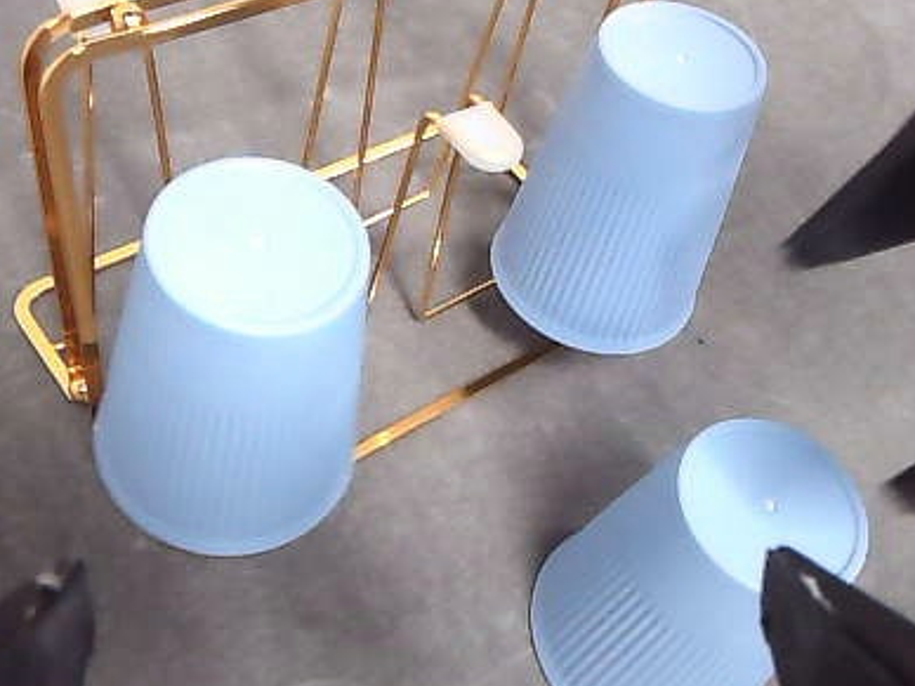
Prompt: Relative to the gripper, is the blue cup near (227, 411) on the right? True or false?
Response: false

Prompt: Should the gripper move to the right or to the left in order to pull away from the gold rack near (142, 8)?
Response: right

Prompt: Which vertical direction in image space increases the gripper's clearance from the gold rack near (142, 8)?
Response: down

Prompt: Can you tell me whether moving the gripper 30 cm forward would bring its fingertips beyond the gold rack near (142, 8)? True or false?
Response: true

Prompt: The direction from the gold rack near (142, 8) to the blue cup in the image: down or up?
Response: down

